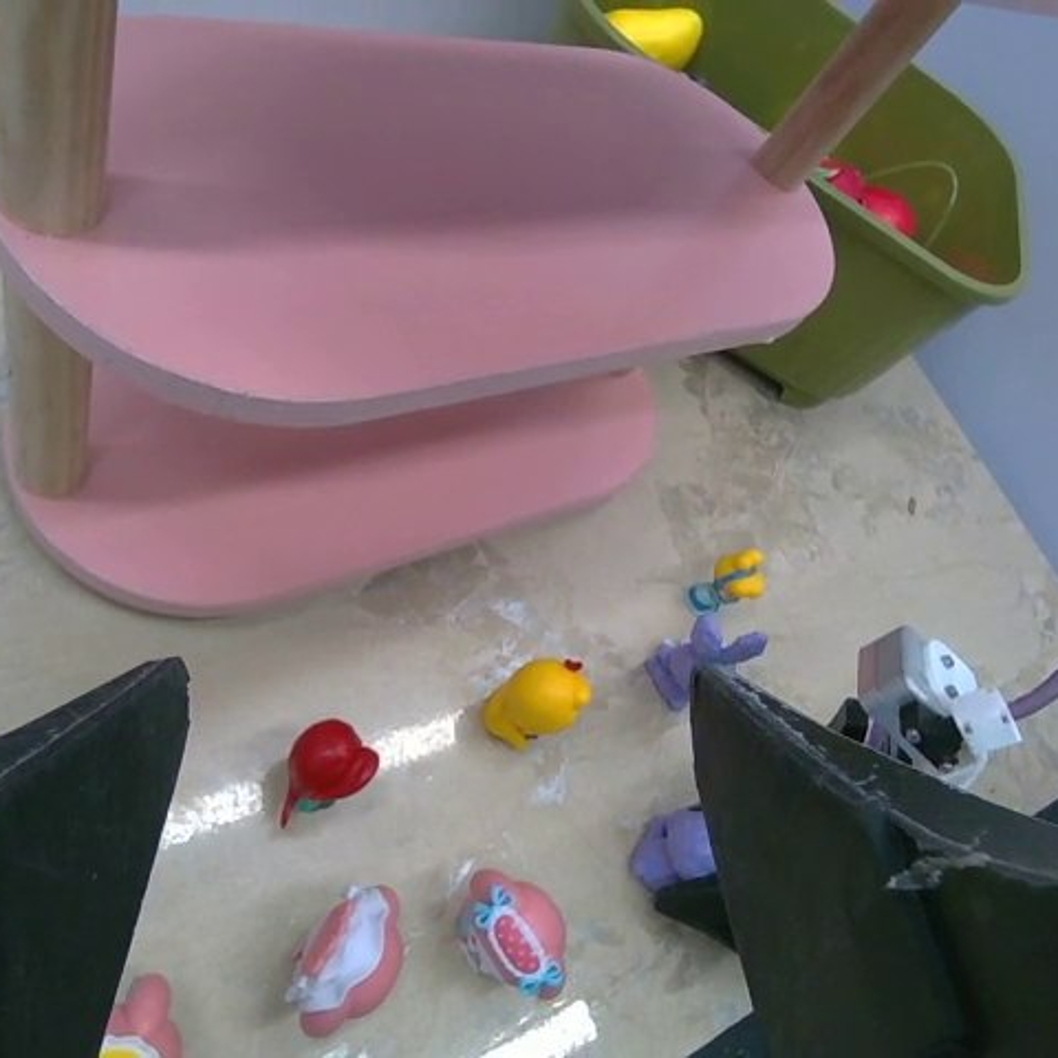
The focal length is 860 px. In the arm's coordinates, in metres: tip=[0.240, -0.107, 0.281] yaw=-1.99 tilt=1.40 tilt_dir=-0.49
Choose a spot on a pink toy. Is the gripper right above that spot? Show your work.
Pink toy: pixel (351, 953)
Going straight down, the gripper lands at: (214, 899)
Offset right in the image ≈ 0.047 m
Offset up in the image ≈ -0.024 m
Image right, in the arm's axes = (cos(yaw), sin(yaw)) = (cos(-1.99), sin(-1.99)) = (-0.407, -0.913)
Image up, in the arm's axes = (-sin(yaw), cos(yaw)) = (0.913, -0.407)
Move = offset right * image right + offset up * image up = 0.047 * (-0.407, -0.913) + (-0.024) * (0.913, -0.407) = (-0.041, -0.033) m
Target = tip + move = (0.240, -0.107) + (-0.041, -0.033) = (0.199, -0.140) m
Distance to move = sqrt((-0.041)^2 + (-0.033)^2) = 0.053 m
Lined up (within 0.02 m)? 0.053 >= 0.02, so no
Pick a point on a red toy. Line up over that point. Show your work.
Red toy: pixel (331, 765)
Going straight down, the gripper lands at: (214, 899)
Offset right in the image ≈ 0.035 m
Offset up in the image ≈ 0.049 m
Image right, in the arm's axes = (cos(yaw), sin(yaw)) = (cos(-1.99), sin(-1.99)) = (-0.407, -0.913)
Image up, in the arm's axes = (-sin(yaw), cos(yaw)) = (0.913, -0.407)
Move = offset right * image right + offset up * image up = 0.035 * (-0.407, -0.913) + 0.049 * (0.913, -0.407) = (0.030, -0.052) m
Target = tip + move = (0.240, -0.107) + (0.030, -0.052) = (0.270, -0.159) m
Distance to move = sqrt(0.030^2 + (-0.052)^2) = 0.060 m
Lined up before moving (within 0.02 m)? 0.060 >= 0.02, so no
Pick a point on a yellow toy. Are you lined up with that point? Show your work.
Yellow toy: pixel (543, 699)
Going straight down, the gripper lands at: (214, 899)
Offset right in the image ≈ 0.137 m
Offset up in the image ≈ 0.092 m
Image right, in the arm's axes = (cos(yaw), sin(yaw)) = (cos(-1.99), sin(-1.99)) = (-0.407, -0.913)
Image up, in the arm's axes = (-sin(yaw), cos(yaw)) = (0.913, -0.407)
Move = offset right * image right + offset up * image up = 0.137 * (-0.407, -0.913) + 0.092 * (0.913, -0.407) = (0.028, -0.163) m
Target = tip + move = (0.240, -0.107) + (0.028, -0.163) = (0.268, -0.270) m
Distance to move = sqrt(0.028^2 + (-0.163)^2) = 0.165 m
Lined up (within 0.02 m)? 0.165 >= 0.02, so no
